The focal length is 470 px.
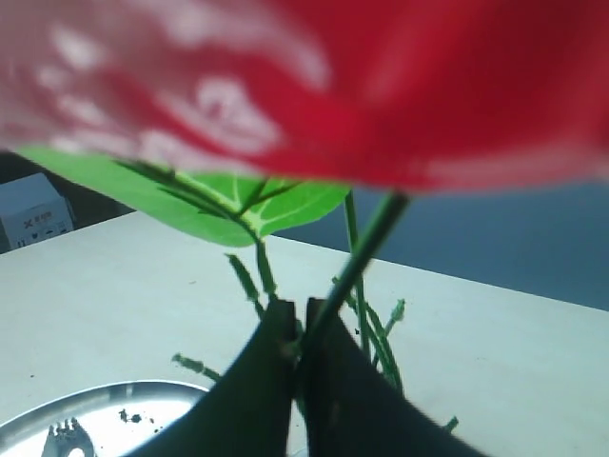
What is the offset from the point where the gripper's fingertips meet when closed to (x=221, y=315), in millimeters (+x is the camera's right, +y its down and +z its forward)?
(-100, 98, 456)

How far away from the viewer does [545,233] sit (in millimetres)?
705

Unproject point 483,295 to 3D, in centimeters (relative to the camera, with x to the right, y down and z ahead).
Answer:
(21.6, 10.2, 56.5)

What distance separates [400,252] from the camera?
34.27 inches

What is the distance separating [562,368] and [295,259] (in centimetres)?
38.5

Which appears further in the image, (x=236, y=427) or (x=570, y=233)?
(x=570, y=233)

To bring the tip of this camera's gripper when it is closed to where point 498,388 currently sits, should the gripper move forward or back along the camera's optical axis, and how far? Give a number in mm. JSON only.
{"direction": "forward", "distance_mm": 293}

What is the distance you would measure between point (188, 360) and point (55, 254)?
1.518 ft

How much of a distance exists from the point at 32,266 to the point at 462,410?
2.327ft

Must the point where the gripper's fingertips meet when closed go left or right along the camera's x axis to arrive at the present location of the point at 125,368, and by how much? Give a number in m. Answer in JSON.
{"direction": "left", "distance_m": 0.185}

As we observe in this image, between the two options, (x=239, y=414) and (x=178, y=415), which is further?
(x=178, y=415)

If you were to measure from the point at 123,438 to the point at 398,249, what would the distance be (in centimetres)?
59.0

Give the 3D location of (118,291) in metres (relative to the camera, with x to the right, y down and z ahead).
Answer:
(-0.261, 0.115, 0.666)

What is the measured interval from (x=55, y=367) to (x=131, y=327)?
9.0 cm

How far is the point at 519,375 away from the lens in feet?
1.40

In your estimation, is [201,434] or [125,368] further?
[125,368]

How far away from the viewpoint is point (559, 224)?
2.266ft

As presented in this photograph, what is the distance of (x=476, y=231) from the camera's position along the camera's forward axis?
771mm

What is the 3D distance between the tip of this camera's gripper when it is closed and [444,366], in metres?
0.37

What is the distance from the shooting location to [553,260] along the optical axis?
71.0 centimetres

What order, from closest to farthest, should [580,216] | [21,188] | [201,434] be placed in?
[201,434] → [580,216] → [21,188]

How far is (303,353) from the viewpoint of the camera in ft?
0.33

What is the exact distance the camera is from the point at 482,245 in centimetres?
77.0

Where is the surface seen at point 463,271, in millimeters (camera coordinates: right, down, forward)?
(274, 105, 803)

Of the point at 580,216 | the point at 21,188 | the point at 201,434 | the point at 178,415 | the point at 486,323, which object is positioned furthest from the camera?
the point at 21,188

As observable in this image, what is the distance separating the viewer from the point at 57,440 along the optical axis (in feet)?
1.29

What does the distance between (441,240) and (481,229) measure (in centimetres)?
7.2
